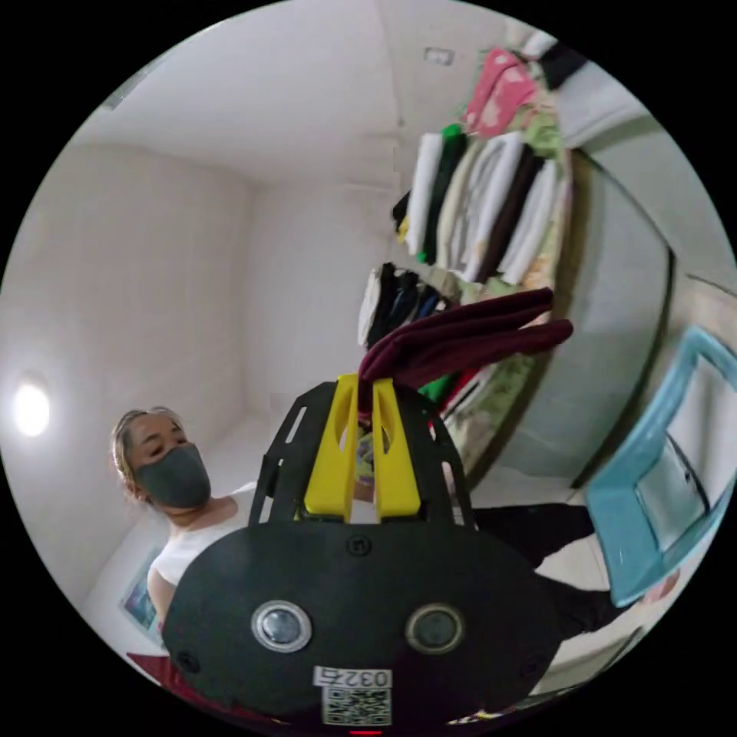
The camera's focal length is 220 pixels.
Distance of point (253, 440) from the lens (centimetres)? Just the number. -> 226.0
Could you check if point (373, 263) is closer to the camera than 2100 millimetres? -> yes
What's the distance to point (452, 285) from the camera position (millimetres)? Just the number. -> 884
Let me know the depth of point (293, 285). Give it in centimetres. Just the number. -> 187.8
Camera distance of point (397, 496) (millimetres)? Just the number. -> 61
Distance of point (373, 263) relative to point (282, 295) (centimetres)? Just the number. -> 92.8
